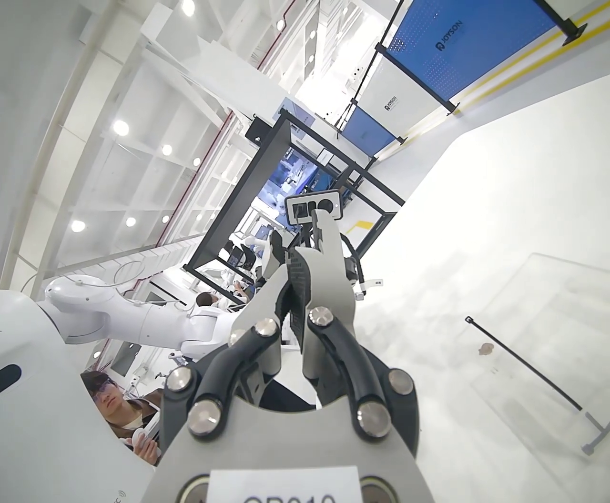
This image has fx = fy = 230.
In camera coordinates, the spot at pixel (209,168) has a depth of 361.5 cm.
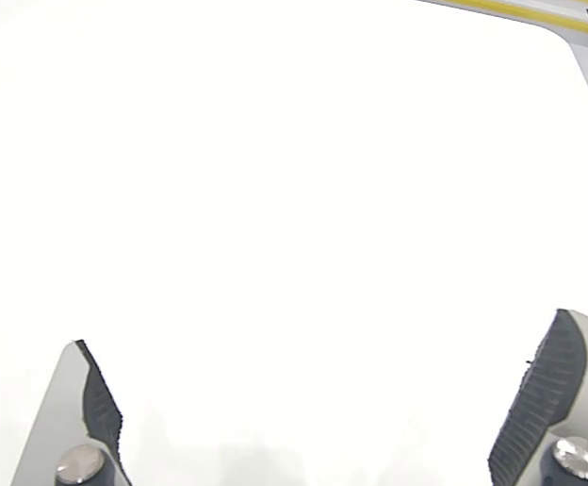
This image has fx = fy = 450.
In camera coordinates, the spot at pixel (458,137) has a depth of 33.3 cm.
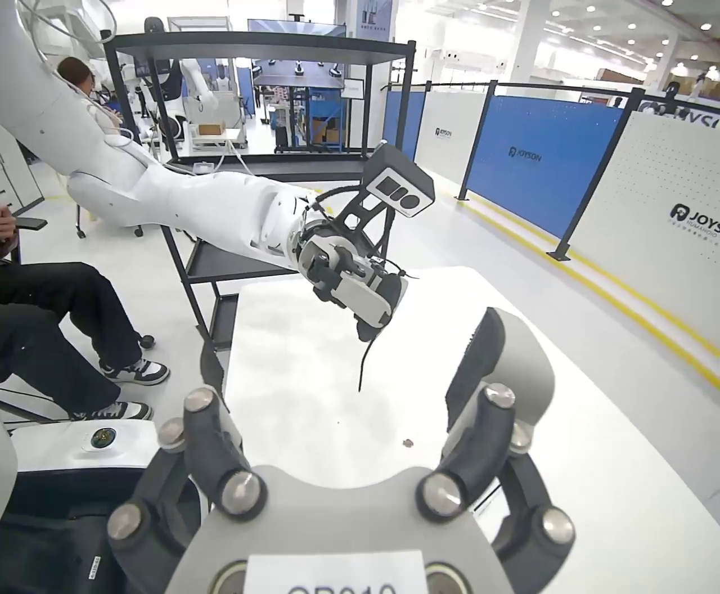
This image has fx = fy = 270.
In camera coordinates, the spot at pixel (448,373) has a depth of 44.5 cm.
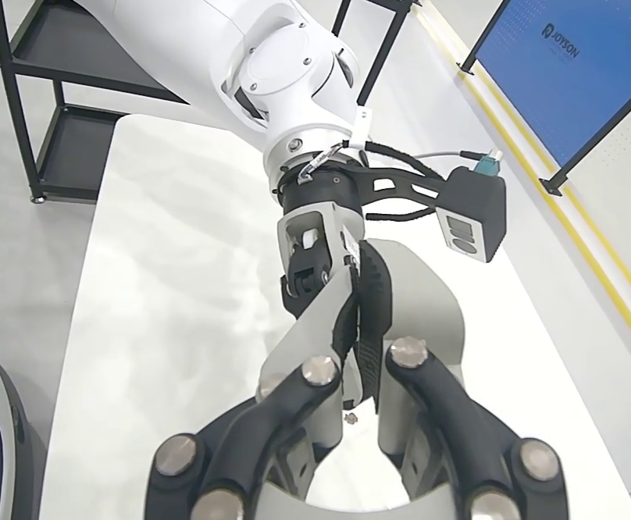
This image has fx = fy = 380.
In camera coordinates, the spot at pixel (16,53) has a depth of 65.3 cm.
